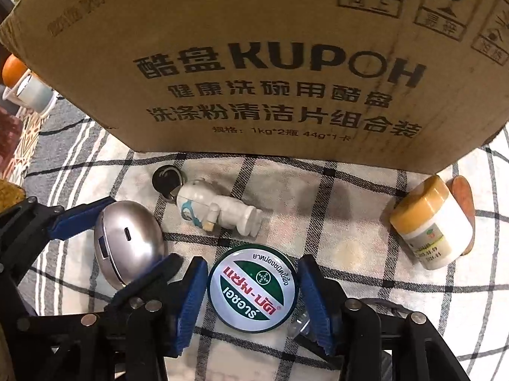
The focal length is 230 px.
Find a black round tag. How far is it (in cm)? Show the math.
Location: (166, 180)
Endpoints: (160, 194), (175, 166)
Size in the image = sqrt((175 - 160)**2 + (194 - 166)**2) = 32 px
Actual size ~ 1.9 cm
Distance = focal length * actual size / size in the image = 230 * 1.9 / 32 = 13.7 cm
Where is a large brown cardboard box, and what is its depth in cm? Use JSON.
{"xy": [266, 49], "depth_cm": 5.3}
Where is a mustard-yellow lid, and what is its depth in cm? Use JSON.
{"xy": [421, 202], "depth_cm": 8.7}
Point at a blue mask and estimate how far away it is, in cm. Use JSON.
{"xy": [189, 211], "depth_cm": 11.4}
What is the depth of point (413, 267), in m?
0.105
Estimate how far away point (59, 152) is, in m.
0.185
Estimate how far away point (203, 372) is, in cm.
11.0
